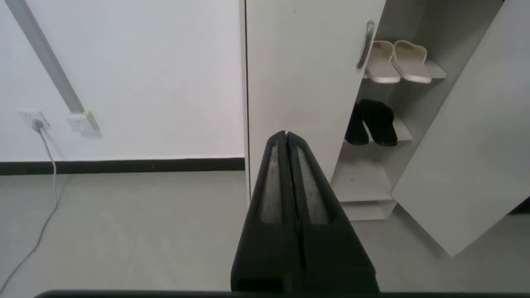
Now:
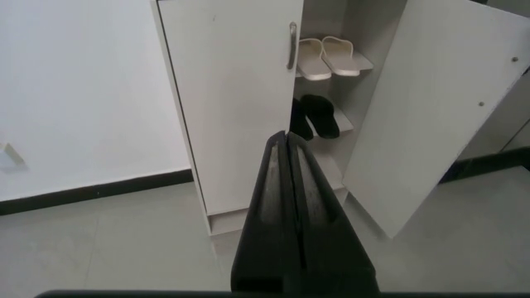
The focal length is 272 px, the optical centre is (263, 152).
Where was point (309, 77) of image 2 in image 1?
[376, 79]
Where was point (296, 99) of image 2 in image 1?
[356, 101]
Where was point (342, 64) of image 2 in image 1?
[413, 70]
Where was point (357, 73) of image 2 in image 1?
[428, 80]
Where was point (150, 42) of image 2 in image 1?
[224, 32]
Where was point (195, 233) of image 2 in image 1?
[235, 220]
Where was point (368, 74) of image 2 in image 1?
[438, 84]
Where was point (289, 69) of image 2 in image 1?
[358, 68]
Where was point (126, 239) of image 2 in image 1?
[173, 213]
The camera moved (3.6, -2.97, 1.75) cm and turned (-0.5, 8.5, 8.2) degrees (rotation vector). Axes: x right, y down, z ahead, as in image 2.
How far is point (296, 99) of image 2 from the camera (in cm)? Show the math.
Same point in image 1: (356, 101)
Lens distortion: small
Without the rotation = (356, 101) rotated by (0.5, -8.5, -8.2) degrees = (305, 91)
Parallax in x = 305 - 296 = 9 px, too small to triangulate
Depth by eye ≈ 99.2 cm
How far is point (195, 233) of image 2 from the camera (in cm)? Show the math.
Same point in image 1: (235, 220)
Lens distortion: small
Without the rotation = (235, 220) rotated by (0.5, -8.5, -8.2) degrees = (204, 225)
Parallax in x = 204 - 195 = 9 px, too small to triangulate
Depth by eye ≈ 107.5 cm
